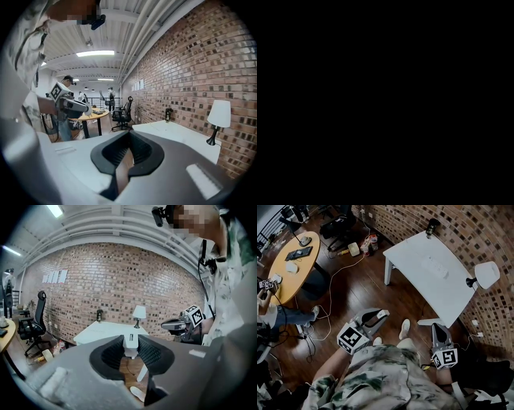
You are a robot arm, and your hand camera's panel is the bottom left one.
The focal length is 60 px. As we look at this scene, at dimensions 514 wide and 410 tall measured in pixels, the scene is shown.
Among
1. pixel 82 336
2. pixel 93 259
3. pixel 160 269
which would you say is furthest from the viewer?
pixel 160 269

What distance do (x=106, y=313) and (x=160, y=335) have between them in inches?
46.48

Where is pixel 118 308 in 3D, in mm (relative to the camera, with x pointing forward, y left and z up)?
(1001, 167, -38)

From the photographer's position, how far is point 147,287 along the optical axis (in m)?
1.035

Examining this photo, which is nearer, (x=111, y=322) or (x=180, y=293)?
(x=111, y=322)

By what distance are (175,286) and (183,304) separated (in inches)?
19.15

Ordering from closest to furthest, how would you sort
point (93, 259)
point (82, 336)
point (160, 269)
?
point (82, 336), point (93, 259), point (160, 269)

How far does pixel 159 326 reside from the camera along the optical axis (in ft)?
3.644

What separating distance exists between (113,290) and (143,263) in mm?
785

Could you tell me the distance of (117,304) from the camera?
3.265 feet

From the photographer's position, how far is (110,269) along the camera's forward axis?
3.094ft

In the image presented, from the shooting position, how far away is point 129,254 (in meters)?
0.961

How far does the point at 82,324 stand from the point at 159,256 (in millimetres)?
2133

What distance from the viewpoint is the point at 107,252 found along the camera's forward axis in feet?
2.992

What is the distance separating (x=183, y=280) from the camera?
1.128 metres

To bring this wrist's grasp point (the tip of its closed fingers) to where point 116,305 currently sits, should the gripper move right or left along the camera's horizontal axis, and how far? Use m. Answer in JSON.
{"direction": "left", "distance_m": 0.215}

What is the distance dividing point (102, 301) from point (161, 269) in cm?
130.0

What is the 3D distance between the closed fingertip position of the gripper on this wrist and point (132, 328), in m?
0.834

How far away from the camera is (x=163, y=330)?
1.133m

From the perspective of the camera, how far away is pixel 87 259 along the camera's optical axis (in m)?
0.875

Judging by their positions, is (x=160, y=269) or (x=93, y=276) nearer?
(x=93, y=276)

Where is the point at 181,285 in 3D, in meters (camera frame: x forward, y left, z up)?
(1.127, -1.257, 0.490)

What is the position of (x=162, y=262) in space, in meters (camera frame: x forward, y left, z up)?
(1.046, -0.721, 0.953)

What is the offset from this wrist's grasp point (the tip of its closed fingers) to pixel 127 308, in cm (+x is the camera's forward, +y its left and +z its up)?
(90.9, 2.2, 2.2)

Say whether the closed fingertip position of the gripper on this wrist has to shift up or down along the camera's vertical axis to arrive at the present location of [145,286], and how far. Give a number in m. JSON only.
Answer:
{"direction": "up", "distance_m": 0.400}

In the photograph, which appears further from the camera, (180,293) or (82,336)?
(180,293)

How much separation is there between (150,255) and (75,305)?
178.4cm
